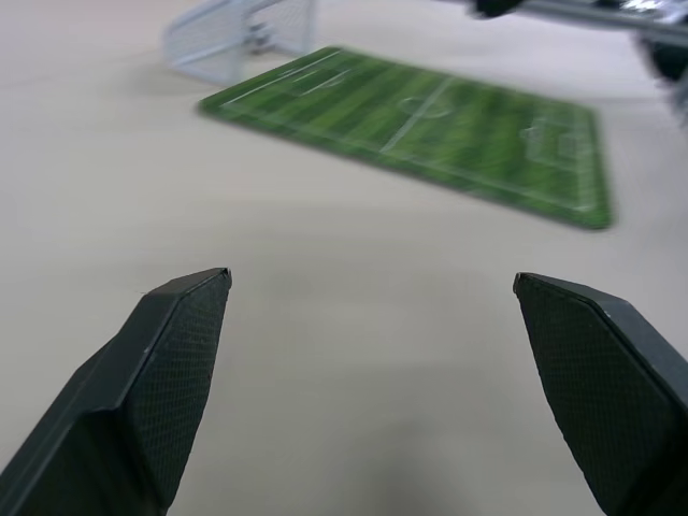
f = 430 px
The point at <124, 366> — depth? 60 millimeters
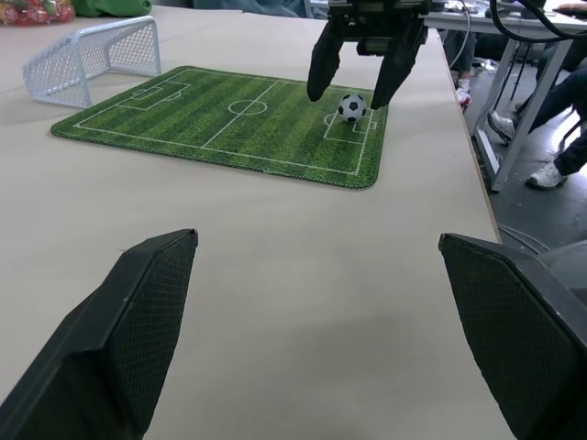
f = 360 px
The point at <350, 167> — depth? 232 millimeters
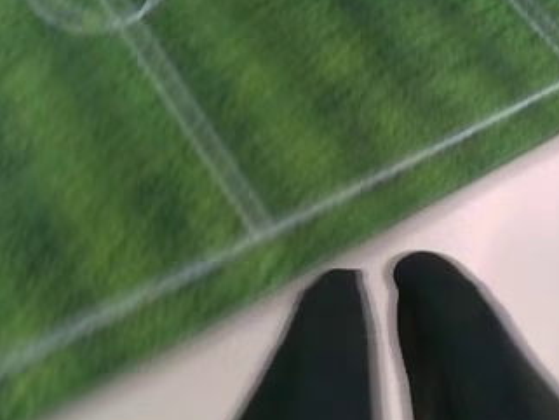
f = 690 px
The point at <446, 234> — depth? 166 millimeters
